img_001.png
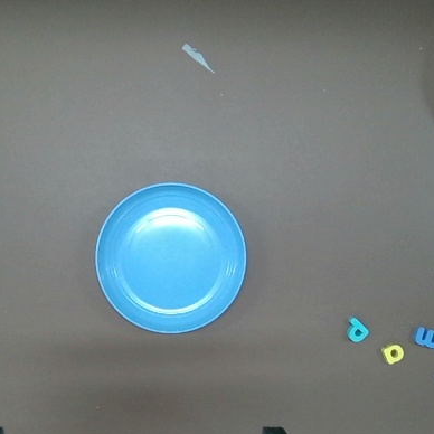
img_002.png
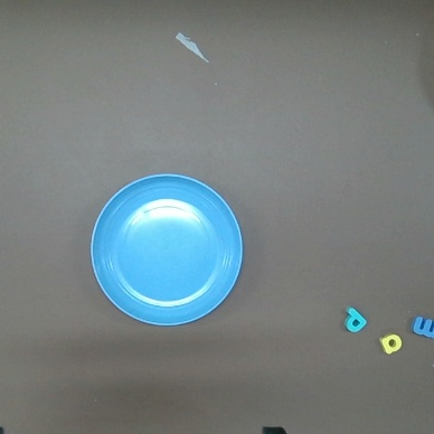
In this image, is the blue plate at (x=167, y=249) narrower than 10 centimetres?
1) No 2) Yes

1

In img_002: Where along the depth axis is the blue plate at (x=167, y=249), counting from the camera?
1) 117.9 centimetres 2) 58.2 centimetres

2

